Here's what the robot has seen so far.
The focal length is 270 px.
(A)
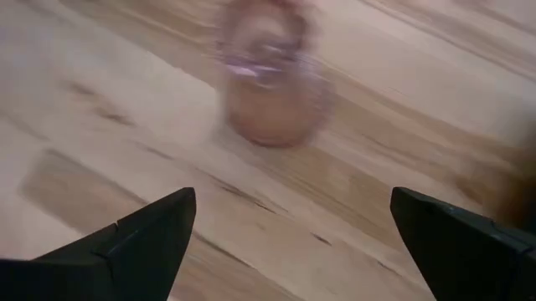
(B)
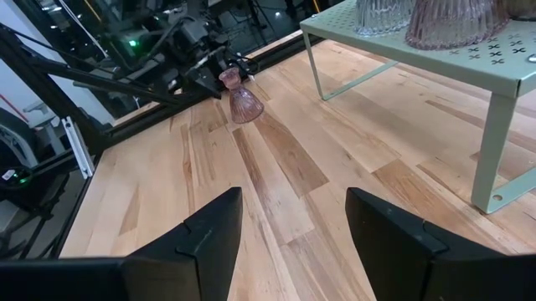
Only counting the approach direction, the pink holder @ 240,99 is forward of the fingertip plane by 42.8 cm.
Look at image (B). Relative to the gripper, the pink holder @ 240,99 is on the left.
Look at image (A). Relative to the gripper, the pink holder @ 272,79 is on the left.
